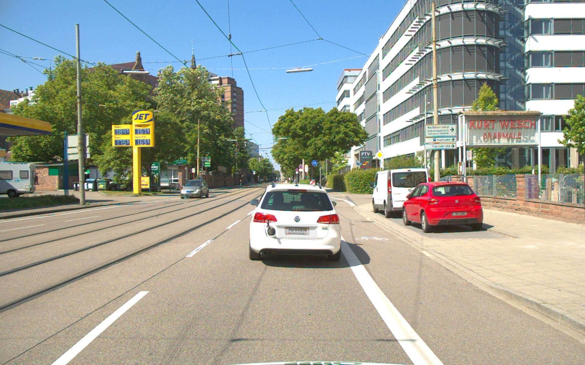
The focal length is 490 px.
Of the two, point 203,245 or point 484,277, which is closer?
point 484,277

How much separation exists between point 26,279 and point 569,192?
1447 cm

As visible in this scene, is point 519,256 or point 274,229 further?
point 519,256

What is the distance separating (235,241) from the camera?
1213 cm

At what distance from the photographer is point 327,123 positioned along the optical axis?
52.1m

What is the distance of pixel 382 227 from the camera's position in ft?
54.4

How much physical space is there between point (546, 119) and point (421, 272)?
48499 mm

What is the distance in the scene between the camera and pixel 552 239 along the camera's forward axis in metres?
11.1

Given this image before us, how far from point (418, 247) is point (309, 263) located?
3.53 metres

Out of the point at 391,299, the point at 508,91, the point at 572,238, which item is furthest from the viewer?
the point at 508,91

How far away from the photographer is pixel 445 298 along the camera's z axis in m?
6.47

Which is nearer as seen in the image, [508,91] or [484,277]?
[484,277]

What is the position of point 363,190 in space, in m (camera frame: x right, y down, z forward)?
(5.99, 0.97, 44.35)

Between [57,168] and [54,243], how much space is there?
55854 millimetres

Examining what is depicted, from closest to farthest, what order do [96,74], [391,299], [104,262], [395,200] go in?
[391,299]
[104,262]
[395,200]
[96,74]

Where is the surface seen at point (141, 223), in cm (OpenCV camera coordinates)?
(-541, 146, 1707)

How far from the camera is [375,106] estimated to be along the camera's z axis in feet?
247

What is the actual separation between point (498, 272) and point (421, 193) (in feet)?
24.5

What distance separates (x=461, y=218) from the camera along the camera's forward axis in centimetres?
1483

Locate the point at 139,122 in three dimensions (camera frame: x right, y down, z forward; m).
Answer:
(-15.59, -5.37, 48.44)

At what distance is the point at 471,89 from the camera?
4702cm

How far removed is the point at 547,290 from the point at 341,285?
2.71 m

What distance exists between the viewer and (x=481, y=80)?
4711 cm
